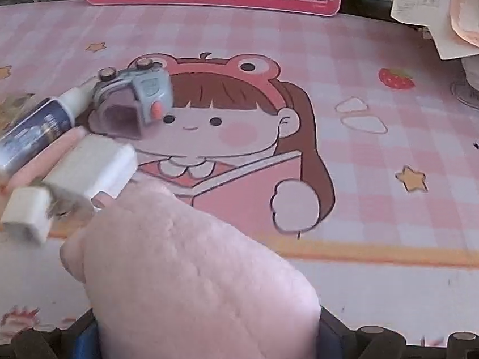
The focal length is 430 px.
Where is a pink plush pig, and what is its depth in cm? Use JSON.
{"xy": [207, 321], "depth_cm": 10.3}
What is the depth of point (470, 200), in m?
0.272
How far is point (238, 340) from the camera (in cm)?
10.2
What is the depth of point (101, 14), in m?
0.461
